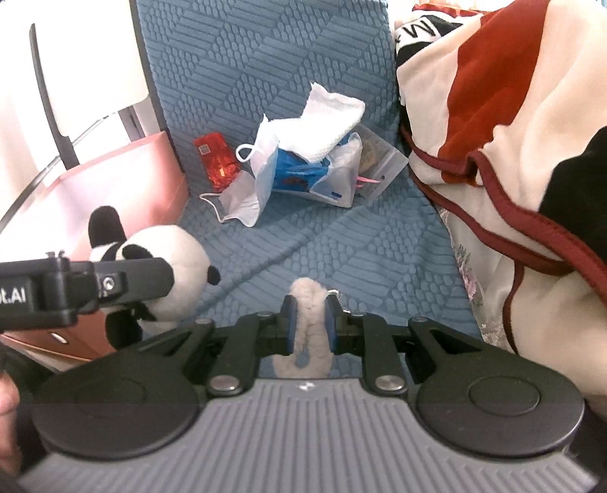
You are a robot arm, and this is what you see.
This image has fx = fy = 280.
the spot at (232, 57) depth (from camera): 31.7 cm.
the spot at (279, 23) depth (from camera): 28.8 cm.
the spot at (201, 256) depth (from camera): 15.2 cm.
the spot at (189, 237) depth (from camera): 15.2 cm.
